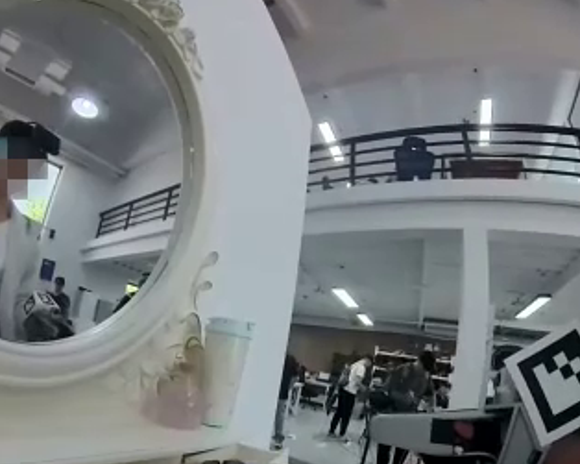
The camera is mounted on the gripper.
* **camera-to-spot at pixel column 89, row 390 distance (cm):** 26
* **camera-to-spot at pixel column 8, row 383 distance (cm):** 17
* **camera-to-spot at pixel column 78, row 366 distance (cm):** 25
